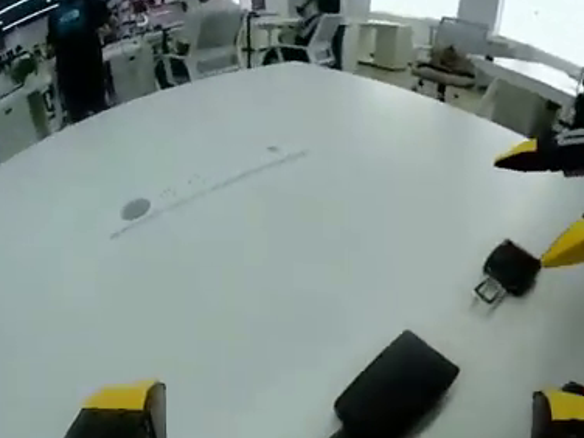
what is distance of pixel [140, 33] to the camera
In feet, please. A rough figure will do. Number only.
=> 9
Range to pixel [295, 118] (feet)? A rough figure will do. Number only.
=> 2
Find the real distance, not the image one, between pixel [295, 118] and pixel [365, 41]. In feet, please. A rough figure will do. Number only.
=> 14
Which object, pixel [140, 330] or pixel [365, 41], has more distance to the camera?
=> pixel [365, 41]
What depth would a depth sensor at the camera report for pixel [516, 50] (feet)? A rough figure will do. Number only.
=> 9
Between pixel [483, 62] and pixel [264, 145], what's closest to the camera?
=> pixel [264, 145]
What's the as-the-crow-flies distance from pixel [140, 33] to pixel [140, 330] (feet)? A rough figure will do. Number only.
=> 11
